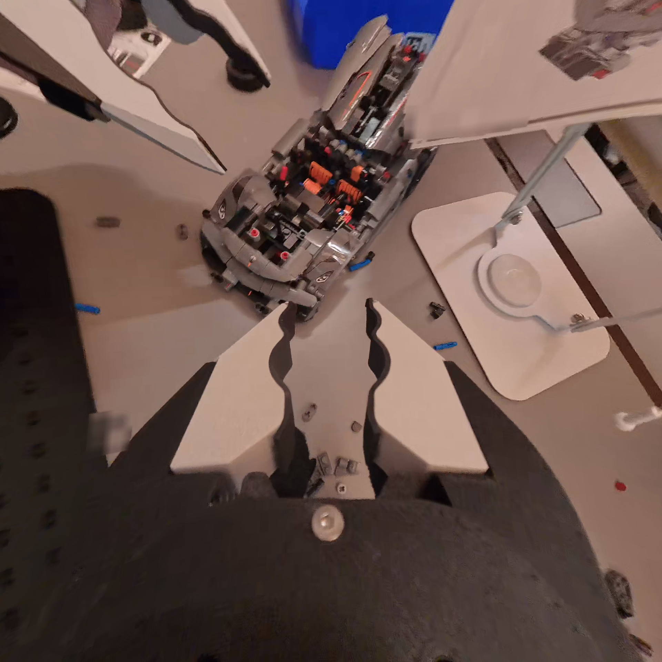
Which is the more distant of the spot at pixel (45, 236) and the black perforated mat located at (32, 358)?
spot at pixel (45, 236)
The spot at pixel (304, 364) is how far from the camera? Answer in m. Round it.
0.25
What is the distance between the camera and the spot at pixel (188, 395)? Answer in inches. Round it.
3
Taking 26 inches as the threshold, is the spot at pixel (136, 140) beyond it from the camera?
No
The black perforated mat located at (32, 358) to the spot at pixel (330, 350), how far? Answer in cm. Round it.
22
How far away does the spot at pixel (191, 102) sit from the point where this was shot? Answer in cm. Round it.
31
